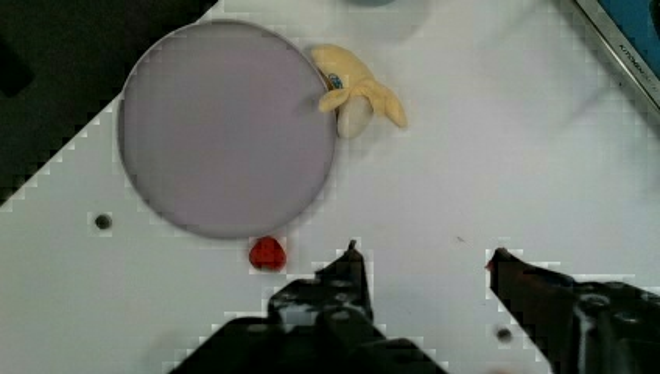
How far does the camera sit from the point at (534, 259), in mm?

about 558 mm

